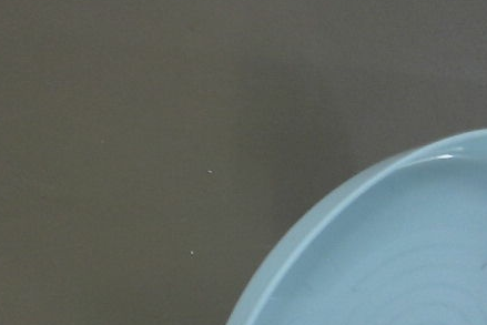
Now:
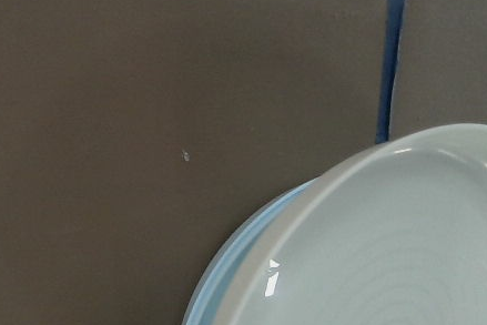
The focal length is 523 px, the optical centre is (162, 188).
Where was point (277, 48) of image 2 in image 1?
[432, 109]
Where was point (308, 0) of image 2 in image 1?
[458, 72]
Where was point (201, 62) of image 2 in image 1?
[374, 119]
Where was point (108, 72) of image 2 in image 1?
[306, 125]
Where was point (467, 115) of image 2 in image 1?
out of view
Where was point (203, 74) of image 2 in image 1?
[375, 129]
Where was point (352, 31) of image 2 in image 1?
out of view
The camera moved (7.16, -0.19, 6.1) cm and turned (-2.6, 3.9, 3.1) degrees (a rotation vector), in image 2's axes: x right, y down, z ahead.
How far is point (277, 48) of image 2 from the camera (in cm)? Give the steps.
Match in image 1: (432, 109)
Lens distortion: small
With the camera's turn undone = (432, 109) rotated by (2.6, -3.9, -3.1) degrees = (385, 74)
Shift in x = 385 - 277 = 108 px
Pixels from centre = 385 - 162 = 223 px
Depth = (focal length · move right - pixels from centre · move ahead) / shift = (523 · 7.16 - 223 · 6.1) / 108 = (3744.68 - 1360.3) / 108 = 2384.38 / 108 = 22.1 cm
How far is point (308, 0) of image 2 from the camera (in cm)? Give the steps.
Match in image 1: (458, 72)
Lens distortion: small
With the camera's turn undone = (458, 72) rotated by (2.6, -3.9, -3.1) degrees = (409, 37)
Shift in x = 409 - 308 = 101 px
Pixels from centre = 409 - 162 = 247 px
Depth = (focal length · move right - pixels from centre · move ahead) / shift = (523 · 7.16 - 247 · 6.1) / 101 = (3744.68 - 1506.7) / 101 = 2237.98 / 101 = 22.2 cm
